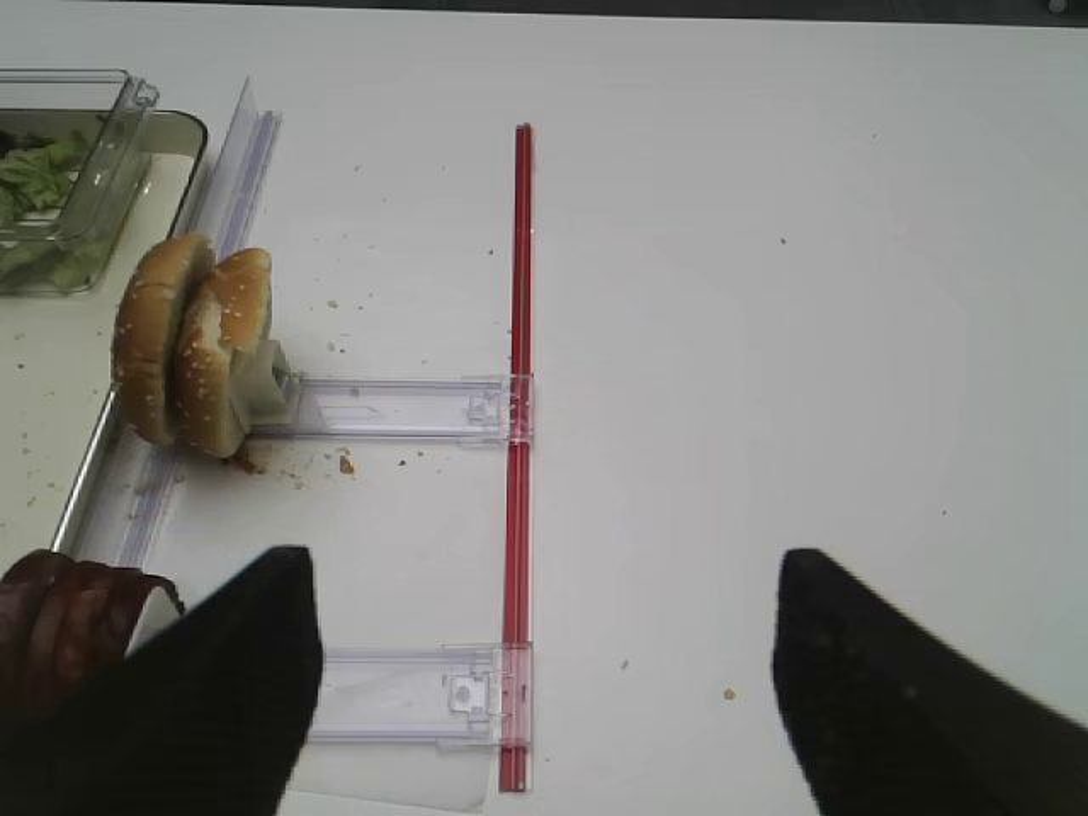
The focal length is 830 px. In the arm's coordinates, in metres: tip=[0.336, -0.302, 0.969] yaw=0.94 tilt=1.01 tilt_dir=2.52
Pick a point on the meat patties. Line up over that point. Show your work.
Meat patties: at (68, 623)
Going straight down, the gripper lands: below the picture
Gap right in the picture: about -0.154 m
Gap up in the picture: about 0.052 m
Picture right, in the arm's axes = (cos(yaw), sin(yaw)) = (cos(0.94), sin(0.94)) = (0.590, 0.808)
Picture up, in the arm's axes = (-sin(yaw), cos(yaw)) = (-0.808, 0.590)
Move = gap right * picture right + gap up * picture up = -0.154 * (0.590, 0.808) + 0.052 * (-0.808, 0.590) = (-0.133, -0.094) m
New position = tip + move = (0.336, -0.302) + (-0.133, -0.094) = (0.203, -0.396) m
Distance to move = sqrt((-0.133)^2 + (-0.094)^2) = 0.163 m
Lined up before moving (within 0.02 m)? 0.163 >= 0.02, so no
